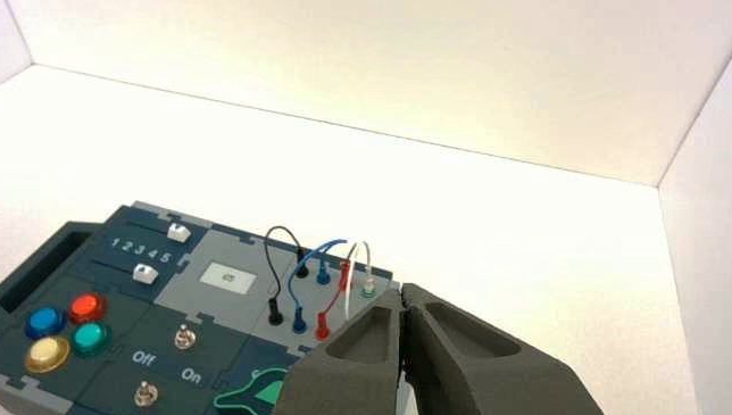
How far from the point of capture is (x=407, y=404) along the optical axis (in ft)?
1.529

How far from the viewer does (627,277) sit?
59.3cm

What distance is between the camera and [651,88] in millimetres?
631

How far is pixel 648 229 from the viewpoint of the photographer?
65.8 centimetres

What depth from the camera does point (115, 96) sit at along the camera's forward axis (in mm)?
852

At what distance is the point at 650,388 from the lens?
1.602ft

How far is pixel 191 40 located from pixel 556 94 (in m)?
0.572

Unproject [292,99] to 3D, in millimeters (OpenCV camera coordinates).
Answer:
(-121, -179, 808)

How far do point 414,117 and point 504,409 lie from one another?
715mm

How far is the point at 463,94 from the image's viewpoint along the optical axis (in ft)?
2.343

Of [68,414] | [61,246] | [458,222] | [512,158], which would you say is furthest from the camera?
[512,158]

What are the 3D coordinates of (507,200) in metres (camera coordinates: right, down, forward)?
(0.203, -0.010, 0.689)

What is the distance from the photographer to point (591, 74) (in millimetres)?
642

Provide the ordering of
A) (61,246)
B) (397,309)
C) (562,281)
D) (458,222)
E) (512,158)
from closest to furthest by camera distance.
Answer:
1. (397,309)
2. (61,246)
3. (562,281)
4. (458,222)
5. (512,158)

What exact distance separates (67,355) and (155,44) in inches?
22.93

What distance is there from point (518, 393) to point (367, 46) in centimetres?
68.7

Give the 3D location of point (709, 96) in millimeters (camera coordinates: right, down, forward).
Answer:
(445, -144, 615)

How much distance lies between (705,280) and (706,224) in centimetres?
7.0

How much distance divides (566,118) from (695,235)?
229mm

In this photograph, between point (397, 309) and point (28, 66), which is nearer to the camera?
point (397, 309)

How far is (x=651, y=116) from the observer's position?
2.147ft

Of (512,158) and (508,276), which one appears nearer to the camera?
(508,276)

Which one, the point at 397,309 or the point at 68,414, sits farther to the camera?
the point at 68,414
